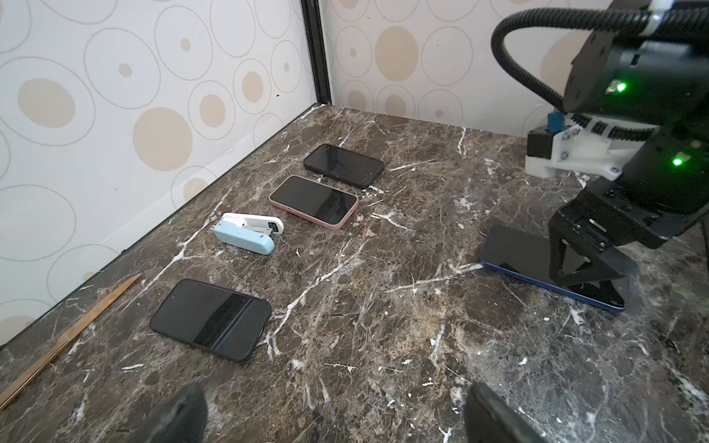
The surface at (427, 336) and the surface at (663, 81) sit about 25.9 cm from each other.
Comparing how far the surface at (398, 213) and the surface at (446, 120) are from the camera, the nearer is the surface at (398, 213).
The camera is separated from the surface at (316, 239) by 43.8 cm.
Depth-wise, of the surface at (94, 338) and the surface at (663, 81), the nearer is the surface at (663, 81).
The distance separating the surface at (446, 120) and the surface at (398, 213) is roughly 34.5 cm.
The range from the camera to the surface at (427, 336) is 32.4 cm.
